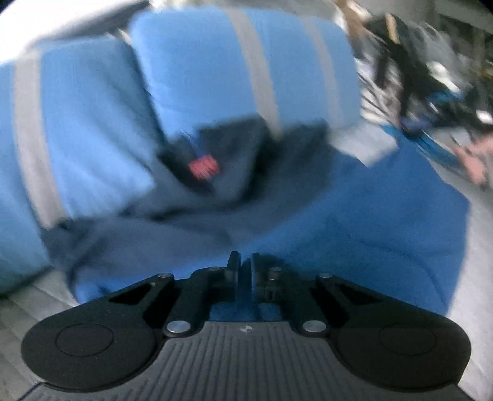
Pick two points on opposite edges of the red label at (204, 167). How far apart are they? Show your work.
True span ~ 3.7 cm
Edges: (193, 174), (216, 160)
Span in the image = sqrt((216 - 193)**2 + (174 - 160)**2) = 27 px
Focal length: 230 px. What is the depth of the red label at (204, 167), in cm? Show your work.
Depth = focal length * true span / span in the image = 230 * 3.7 / 27 = 31.5 cm
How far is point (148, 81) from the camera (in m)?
0.29
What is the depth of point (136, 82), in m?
0.28
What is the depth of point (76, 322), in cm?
5.2
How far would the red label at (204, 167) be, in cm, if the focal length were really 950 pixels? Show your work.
Depth = focal length * true span / span in the image = 950 * 3.7 / 27 = 130.2 cm
